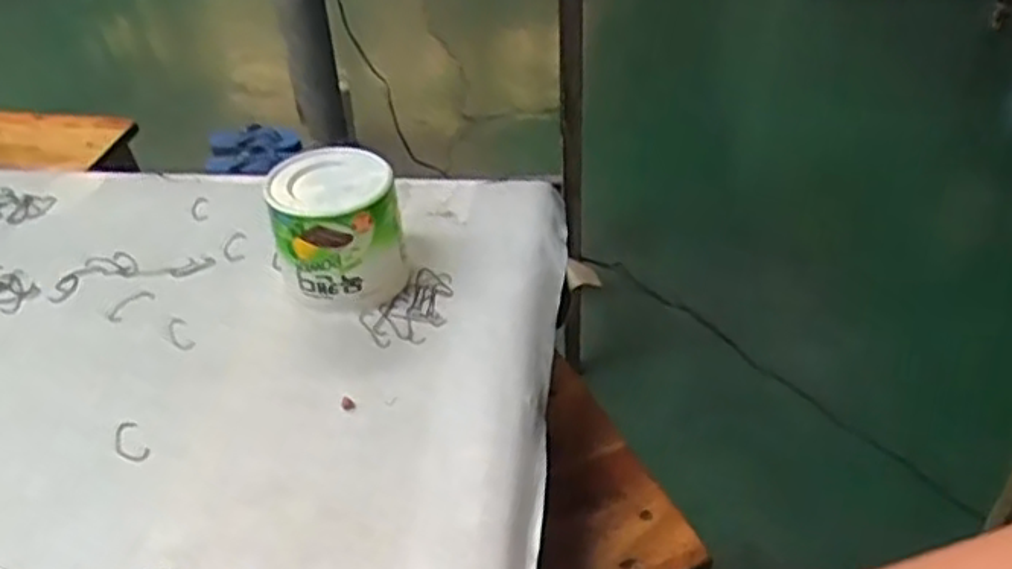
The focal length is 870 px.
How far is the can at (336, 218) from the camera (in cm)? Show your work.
Endpoints: (339, 146), (339, 309)
Real span ≈ 12.7 cm
Span in the image = 309 - 146 = 163 px
Depth = focal length × real span / span in the image = 870 × 12.7 / 163 = 67.8 cm
